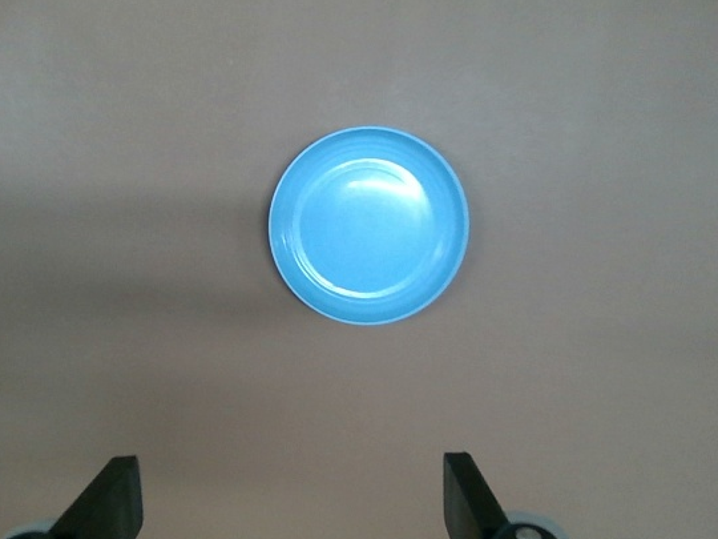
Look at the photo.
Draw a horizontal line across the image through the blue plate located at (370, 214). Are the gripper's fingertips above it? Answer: No.
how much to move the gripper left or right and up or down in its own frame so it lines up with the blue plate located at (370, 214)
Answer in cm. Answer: Go 5.8 cm to the right and 7.7 cm up.
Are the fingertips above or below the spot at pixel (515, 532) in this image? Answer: In the image, the fingertips are above the spot at pixel (515, 532).
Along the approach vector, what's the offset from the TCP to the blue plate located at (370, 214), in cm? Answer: 37.1 cm more.
